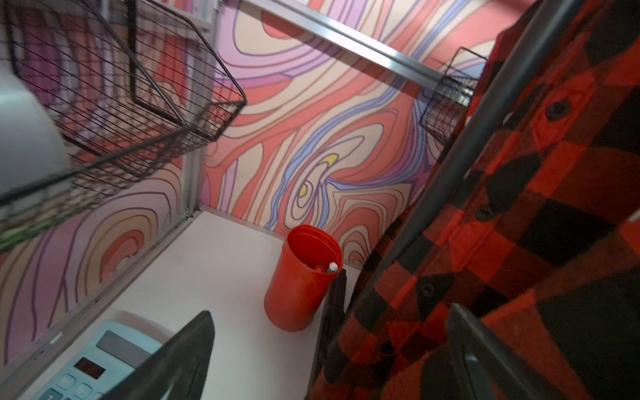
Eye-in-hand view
**Question:** Which of the calculator and the red cup has the smaller distance to the fingertips?
**Answer:** red cup

